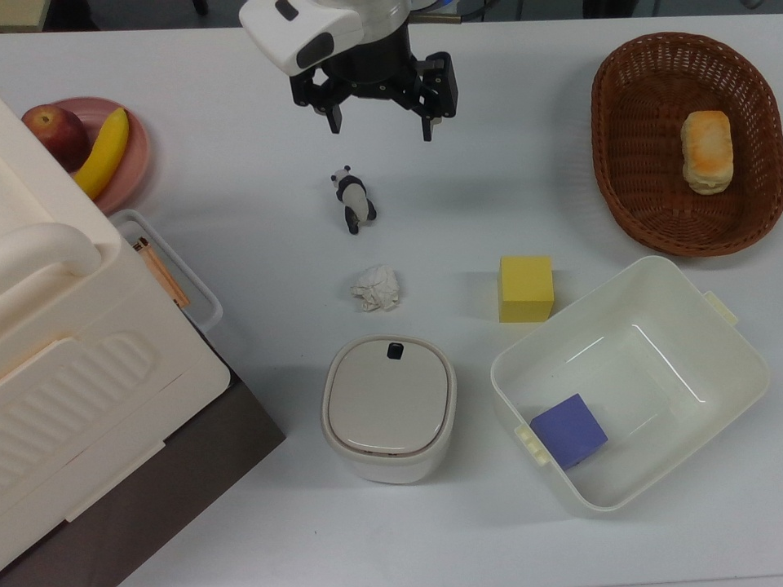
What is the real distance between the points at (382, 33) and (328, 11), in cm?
4.8
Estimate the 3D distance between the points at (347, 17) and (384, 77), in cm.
8.7
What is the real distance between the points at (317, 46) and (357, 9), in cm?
4.0
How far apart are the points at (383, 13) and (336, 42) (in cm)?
4.1
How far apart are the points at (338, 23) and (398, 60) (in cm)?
8.5
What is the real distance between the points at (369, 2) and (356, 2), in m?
0.009
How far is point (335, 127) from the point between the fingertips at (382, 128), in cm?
4.7
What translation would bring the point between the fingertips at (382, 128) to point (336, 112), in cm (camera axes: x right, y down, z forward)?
-4.4, -1.3, -1.5
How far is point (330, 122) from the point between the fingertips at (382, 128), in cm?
5.2
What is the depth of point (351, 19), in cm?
52.7
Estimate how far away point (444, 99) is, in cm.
65.7
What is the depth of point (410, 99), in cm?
65.9
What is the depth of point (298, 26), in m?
0.525
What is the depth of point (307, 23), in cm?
52.4
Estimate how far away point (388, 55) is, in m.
0.589
